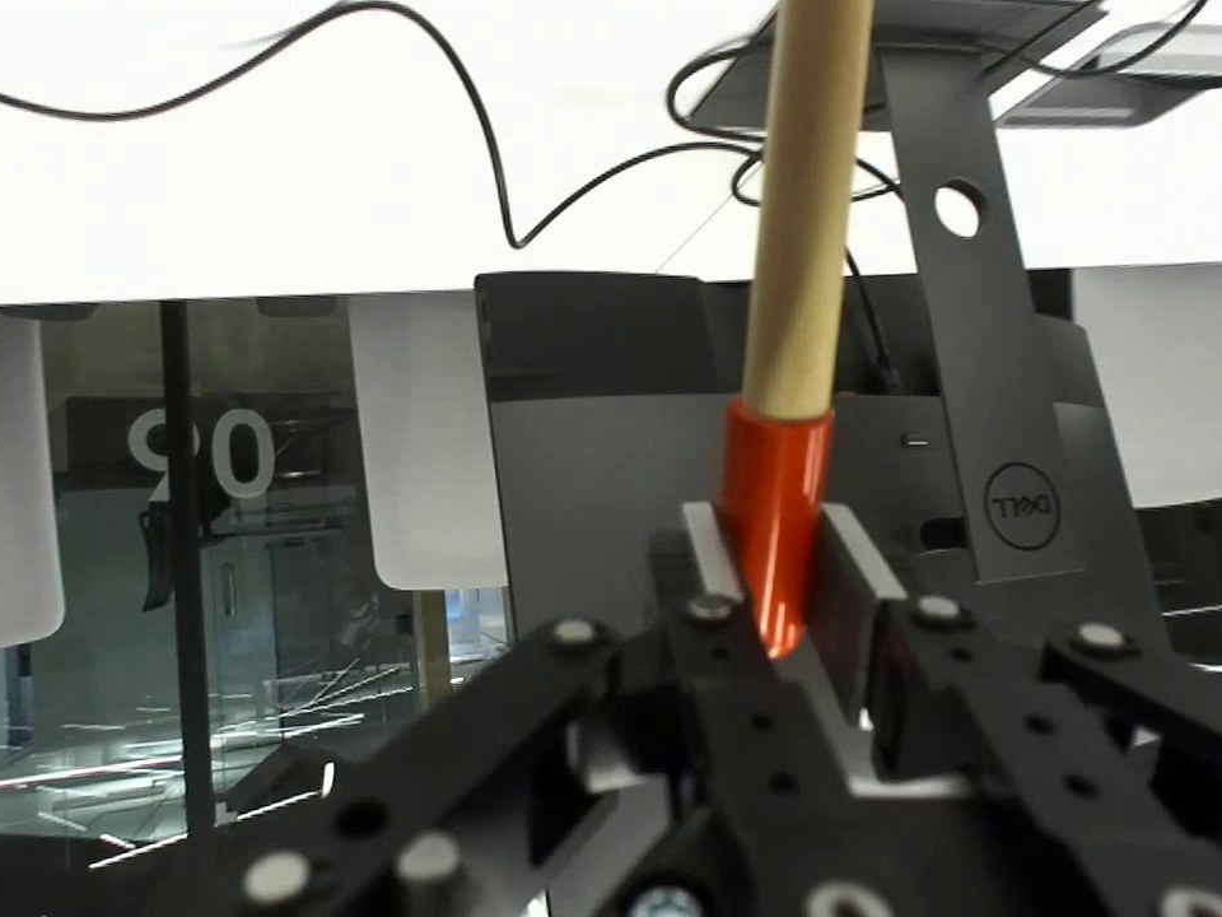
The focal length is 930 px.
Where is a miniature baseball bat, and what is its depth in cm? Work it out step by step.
Pixel: (808, 192)
Edges: (750, 320), (838, 331)
Size in pixels = sqrt((838 - 750)**2 + (331 - 320)**2) = 89 px
Actual size ~ 1.4 cm
Distance = focal length * actual size / size in pixels = 930 * 1.4 / 89 = 14.6 cm
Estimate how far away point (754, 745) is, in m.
0.093
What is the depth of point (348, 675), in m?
5.095
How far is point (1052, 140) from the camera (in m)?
0.849
